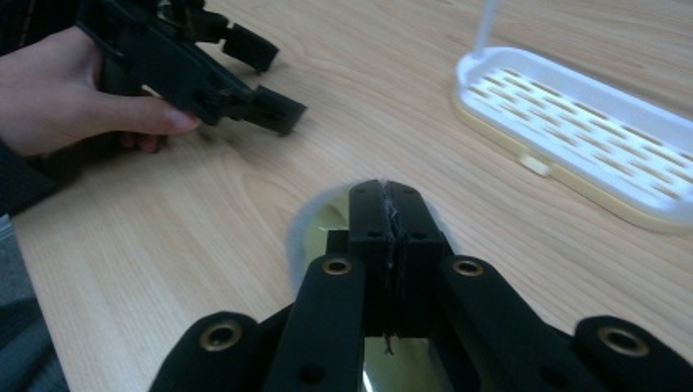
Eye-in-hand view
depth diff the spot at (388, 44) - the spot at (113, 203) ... 10 cm
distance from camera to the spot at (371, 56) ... 31 cm
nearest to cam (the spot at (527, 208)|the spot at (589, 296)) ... The spot at (589, 296)
